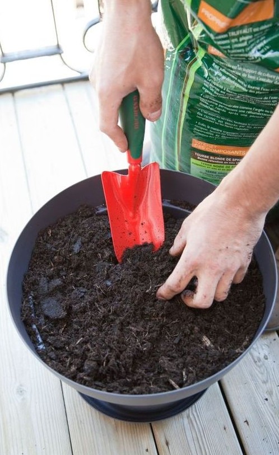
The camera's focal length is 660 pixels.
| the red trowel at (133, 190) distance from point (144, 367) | 24 centimetres |
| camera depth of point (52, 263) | 85 centimetres |
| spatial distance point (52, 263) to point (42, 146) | 39 centimetres |
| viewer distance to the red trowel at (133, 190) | 87 centimetres |
